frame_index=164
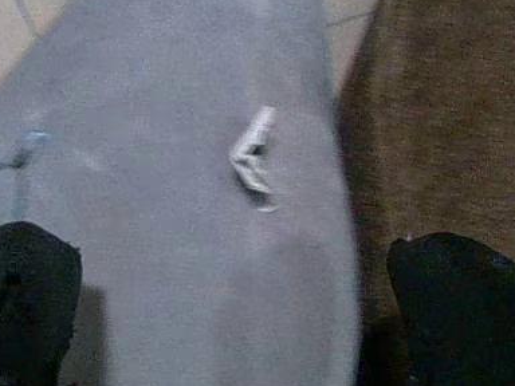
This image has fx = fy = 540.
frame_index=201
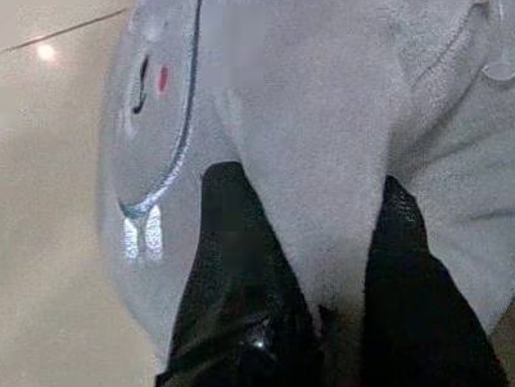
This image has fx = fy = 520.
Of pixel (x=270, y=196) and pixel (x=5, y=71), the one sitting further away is pixel (x=5, y=71).
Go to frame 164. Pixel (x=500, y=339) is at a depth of 7.6 cm.
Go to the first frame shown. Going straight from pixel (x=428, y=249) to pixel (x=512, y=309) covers 2.2 cm.
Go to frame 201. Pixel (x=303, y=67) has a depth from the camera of 7.6 cm.
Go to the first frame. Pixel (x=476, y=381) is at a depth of 7.6 cm.
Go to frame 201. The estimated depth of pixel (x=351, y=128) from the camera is 7.0 cm.
